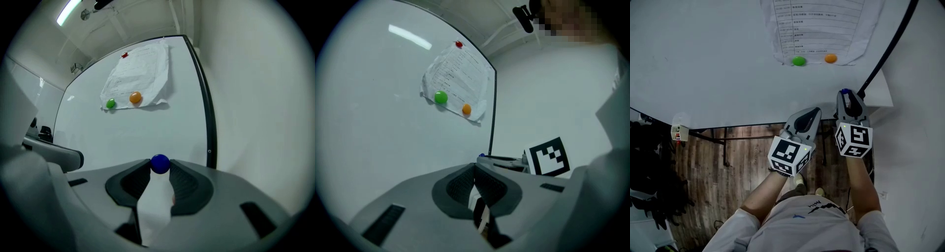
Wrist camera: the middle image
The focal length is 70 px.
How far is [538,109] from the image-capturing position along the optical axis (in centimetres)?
71.2

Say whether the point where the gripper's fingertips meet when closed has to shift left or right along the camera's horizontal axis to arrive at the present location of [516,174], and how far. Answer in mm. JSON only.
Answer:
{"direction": "right", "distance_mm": 38}

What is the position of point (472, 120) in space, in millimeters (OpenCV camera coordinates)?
(-2, -18, 217)

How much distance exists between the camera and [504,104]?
105.1 cm

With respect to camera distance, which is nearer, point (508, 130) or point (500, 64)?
point (508, 130)

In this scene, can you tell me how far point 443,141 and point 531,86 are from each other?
1.24 m

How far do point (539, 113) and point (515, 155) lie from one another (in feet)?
1.87

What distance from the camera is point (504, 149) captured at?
34.53 inches

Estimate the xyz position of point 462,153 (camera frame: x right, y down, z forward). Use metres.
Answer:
(-0.028, 0.074, 0.190)

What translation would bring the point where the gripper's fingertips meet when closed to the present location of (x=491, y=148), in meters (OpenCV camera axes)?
(0.069, 0.039, 0.188)

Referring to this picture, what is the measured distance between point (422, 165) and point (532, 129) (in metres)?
0.98

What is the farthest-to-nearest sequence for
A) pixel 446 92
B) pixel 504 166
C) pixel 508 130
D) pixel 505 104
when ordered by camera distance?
1. pixel 505 104
2. pixel 508 130
3. pixel 446 92
4. pixel 504 166

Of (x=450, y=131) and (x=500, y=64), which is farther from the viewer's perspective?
(x=500, y=64)

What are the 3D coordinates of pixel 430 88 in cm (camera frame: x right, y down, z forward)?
(-8.8, -7.9, 13.3)

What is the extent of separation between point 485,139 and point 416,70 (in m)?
0.28

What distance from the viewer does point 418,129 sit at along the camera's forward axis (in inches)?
4.73

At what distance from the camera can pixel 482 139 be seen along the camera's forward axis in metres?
0.26

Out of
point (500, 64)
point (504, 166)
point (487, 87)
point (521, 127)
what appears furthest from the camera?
point (500, 64)

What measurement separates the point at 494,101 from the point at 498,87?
1.10 meters

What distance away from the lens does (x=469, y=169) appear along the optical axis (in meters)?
0.09

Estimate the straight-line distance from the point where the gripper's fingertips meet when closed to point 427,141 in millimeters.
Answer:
102

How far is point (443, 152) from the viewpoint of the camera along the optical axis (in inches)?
5.99

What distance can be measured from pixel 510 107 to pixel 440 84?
3.399 ft

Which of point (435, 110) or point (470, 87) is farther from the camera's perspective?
point (470, 87)

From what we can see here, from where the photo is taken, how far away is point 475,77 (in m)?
0.24

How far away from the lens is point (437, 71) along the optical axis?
144 mm

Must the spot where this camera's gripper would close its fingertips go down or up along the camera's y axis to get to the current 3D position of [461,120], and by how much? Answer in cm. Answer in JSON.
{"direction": "up", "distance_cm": 6.8}
